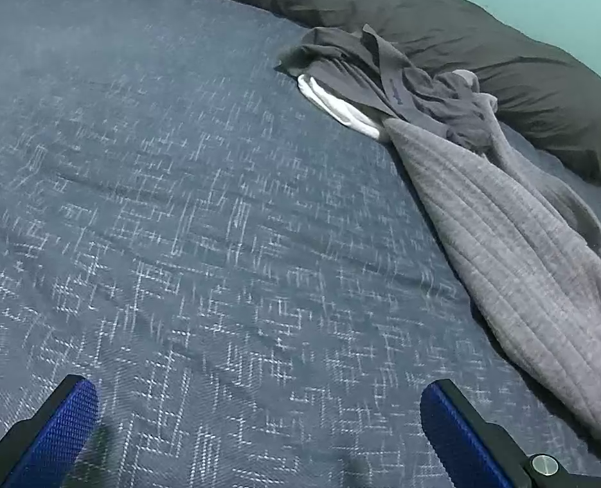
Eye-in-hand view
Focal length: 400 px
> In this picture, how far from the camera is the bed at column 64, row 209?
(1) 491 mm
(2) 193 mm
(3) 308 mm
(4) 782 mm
2
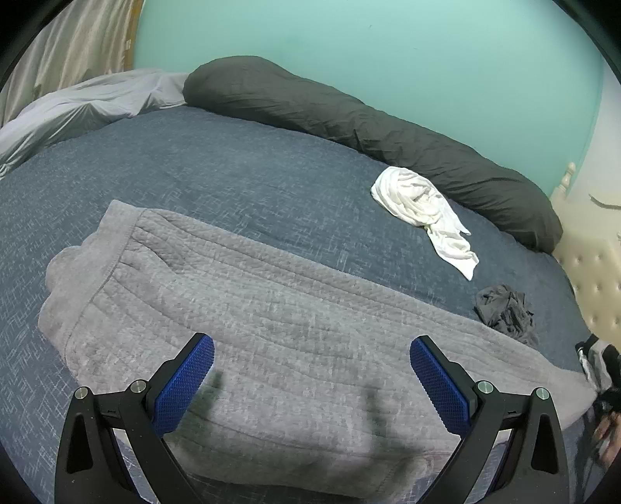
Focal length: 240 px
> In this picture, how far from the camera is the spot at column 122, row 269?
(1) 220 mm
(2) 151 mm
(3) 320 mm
2
